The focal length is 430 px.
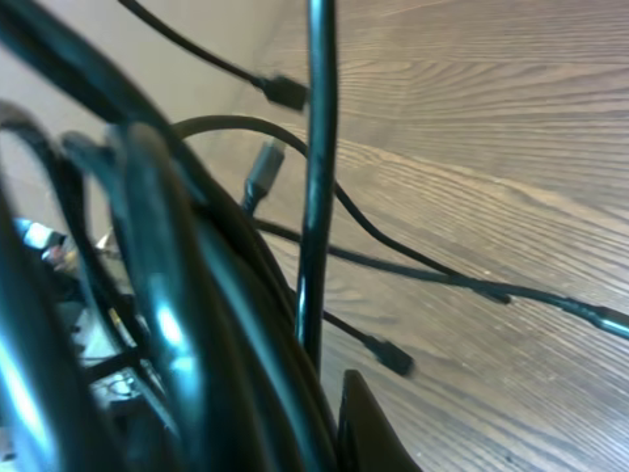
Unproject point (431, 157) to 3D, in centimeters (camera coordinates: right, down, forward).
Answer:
(12.7, -8.4, 45.4)

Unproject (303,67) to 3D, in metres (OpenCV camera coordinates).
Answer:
(-0.019, -0.295, 0.743)

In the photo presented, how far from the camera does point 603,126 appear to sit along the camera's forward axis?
332 mm

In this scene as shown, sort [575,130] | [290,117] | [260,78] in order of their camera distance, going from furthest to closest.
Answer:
[260,78] → [290,117] → [575,130]

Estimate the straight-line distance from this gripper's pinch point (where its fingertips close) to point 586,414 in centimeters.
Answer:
26.6

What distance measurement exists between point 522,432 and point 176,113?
81.3 centimetres

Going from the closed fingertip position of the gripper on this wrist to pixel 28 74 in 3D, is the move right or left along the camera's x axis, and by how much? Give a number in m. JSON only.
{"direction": "left", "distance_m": 0.486}

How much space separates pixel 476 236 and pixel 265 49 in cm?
70.0

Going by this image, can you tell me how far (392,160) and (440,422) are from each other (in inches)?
11.32

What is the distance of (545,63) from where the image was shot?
0.392 m

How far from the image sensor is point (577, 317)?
298mm

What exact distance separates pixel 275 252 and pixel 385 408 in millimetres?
283

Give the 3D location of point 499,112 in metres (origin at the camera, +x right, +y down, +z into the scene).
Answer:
(0.184, -0.123, 0.411)

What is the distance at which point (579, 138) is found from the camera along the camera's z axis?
0.342 m

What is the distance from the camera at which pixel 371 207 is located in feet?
1.628

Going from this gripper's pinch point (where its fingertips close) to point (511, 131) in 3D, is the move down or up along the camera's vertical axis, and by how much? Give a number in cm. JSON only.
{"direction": "up", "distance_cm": 13.3}

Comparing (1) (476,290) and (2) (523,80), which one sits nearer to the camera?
(1) (476,290)

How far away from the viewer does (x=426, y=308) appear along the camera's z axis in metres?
0.392

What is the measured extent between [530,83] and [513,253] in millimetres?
174

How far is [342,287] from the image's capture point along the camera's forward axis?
48.2cm

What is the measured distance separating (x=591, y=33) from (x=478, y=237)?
210mm

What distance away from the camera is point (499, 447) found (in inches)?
12.02

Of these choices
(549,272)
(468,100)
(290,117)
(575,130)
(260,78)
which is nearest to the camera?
(549,272)

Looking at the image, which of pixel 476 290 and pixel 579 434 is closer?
pixel 579 434

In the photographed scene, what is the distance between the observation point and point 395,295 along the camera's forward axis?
42.5cm

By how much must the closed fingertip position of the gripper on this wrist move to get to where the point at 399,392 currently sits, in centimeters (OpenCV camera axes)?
(7.3, 10.8, 28.8)

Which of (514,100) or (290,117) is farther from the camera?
(290,117)
